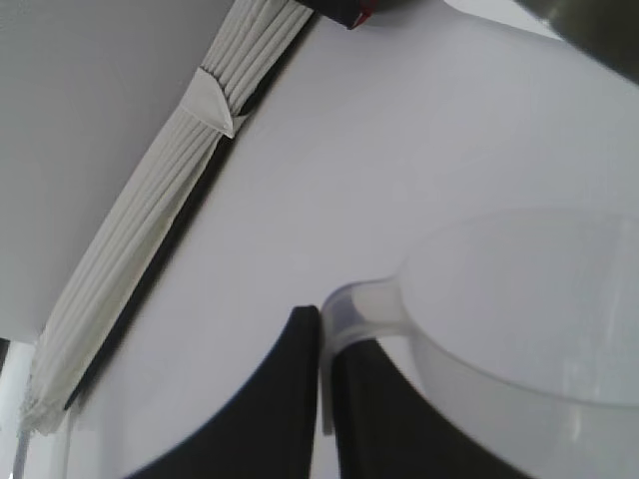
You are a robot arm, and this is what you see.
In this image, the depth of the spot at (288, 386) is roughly 85mm.
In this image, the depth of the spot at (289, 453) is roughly 66mm.
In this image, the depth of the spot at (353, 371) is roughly 90mm.
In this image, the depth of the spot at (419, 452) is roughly 66mm.
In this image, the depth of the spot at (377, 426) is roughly 73mm.
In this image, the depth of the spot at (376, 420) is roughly 75mm.
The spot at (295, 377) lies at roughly 88mm from the camera.
